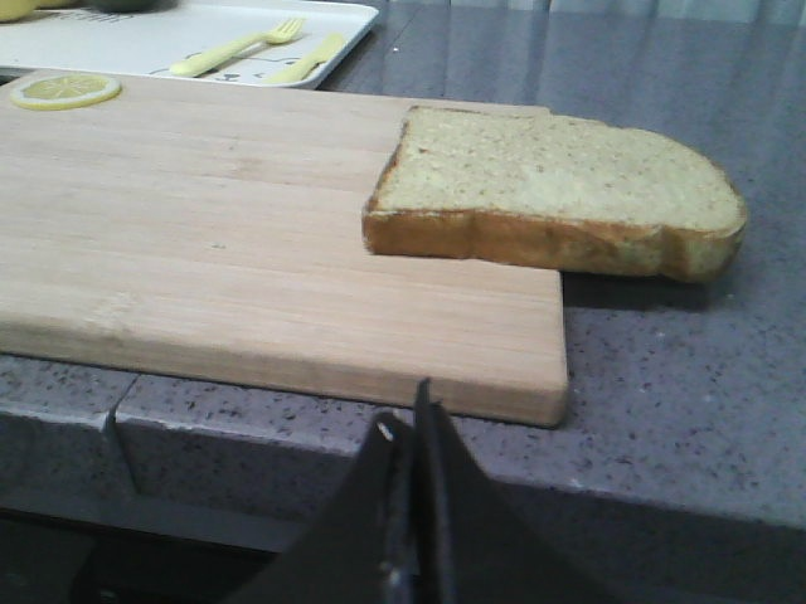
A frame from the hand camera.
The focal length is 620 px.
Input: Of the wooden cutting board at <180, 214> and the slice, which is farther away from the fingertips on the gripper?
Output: The slice.
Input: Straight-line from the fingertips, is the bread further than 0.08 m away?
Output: Yes.
